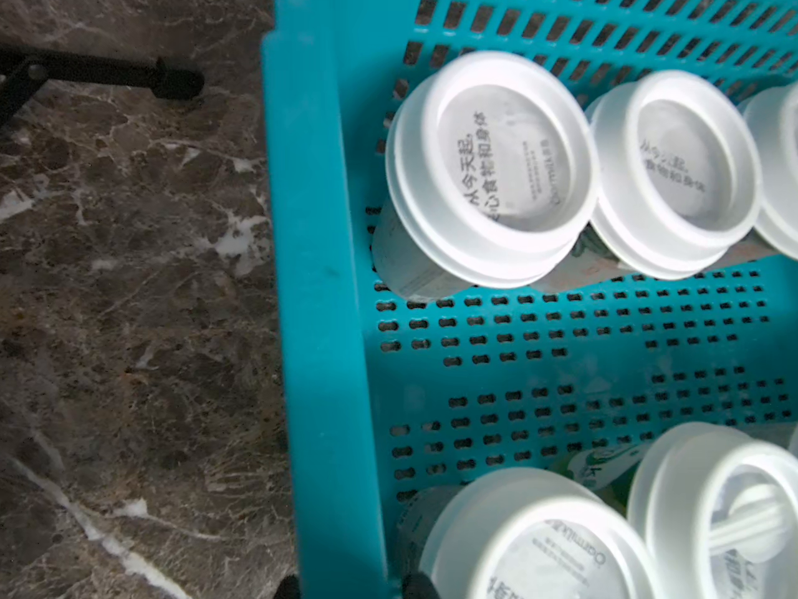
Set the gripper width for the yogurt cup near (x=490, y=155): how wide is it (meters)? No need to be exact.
0.07 meters
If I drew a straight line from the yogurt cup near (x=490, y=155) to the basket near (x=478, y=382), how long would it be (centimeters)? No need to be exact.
9 centimeters
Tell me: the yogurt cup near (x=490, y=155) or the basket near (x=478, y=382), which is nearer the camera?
The yogurt cup
